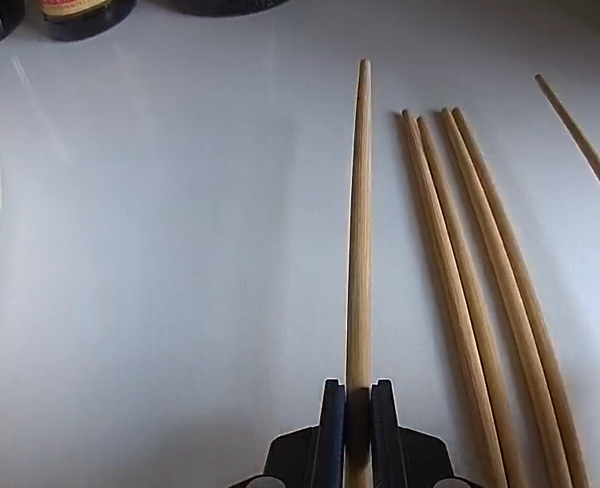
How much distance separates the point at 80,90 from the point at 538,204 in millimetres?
251

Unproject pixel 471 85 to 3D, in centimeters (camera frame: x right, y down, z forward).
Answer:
(9.1, -8.8, 24.7)

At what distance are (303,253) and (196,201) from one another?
0.174 feet

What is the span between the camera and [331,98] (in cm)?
24.0

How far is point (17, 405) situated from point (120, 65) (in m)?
0.193

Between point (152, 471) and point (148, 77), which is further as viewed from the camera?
point (148, 77)

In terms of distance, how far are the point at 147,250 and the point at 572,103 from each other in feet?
0.780

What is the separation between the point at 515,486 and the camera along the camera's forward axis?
141 millimetres

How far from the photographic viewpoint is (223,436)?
15.8cm

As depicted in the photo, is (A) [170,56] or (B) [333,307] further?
(A) [170,56]

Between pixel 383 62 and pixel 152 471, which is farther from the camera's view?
pixel 383 62

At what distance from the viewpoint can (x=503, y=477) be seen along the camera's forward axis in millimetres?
143

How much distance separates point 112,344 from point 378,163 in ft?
0.449

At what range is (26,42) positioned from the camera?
0.288 metres

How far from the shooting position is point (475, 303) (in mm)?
176

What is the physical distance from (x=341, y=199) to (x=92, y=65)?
18.0 cm

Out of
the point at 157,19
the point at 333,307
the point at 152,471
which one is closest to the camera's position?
the point at 152,471

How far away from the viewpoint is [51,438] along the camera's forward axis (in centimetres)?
15.7

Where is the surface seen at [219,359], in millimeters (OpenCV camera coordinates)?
(-30, 41, 173)

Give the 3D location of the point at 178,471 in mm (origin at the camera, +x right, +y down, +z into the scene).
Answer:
(-44, 77, 152)

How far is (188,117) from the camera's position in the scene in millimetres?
236

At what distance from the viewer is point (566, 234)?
7.75 inches

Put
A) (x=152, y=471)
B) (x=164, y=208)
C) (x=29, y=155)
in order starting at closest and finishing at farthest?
(x=152, y=471) < (x=164, y=208) < (x=29, y=155)
